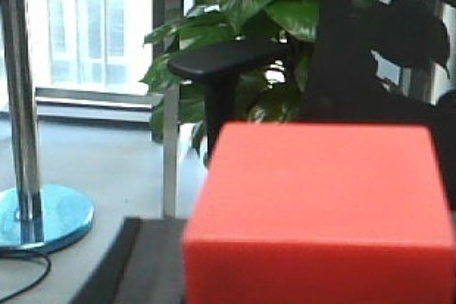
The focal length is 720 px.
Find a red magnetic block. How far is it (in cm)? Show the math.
Position in the image: (319, 240)
Endpoints: (186, 282), (453, 282)
Size in pixels = 453 - 186 = 267 px
Physical size ≈ 3.1 cm
Distance from the camera = focal length * physical size / size in pixels = 720 * 3.1 / 267 = 8.4 cm
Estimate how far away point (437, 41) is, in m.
1.166
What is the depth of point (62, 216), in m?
1.918
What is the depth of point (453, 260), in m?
0.084
